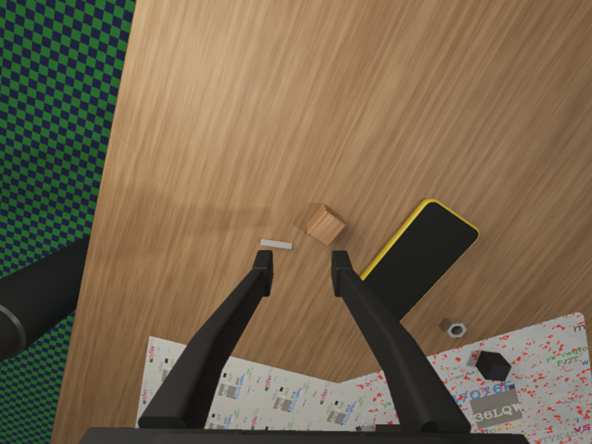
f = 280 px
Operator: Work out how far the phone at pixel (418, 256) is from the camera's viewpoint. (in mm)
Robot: 290 millimeters.
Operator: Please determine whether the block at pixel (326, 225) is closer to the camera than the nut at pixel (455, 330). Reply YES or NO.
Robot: YES.
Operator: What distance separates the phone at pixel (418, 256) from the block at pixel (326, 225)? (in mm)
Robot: 111 millimeters.
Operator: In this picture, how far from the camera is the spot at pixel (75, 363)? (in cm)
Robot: 36.0 centimeters.
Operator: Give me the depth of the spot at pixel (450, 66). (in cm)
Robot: 24.1 centimeters.
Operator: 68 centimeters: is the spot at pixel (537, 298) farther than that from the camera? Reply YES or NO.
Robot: NO.
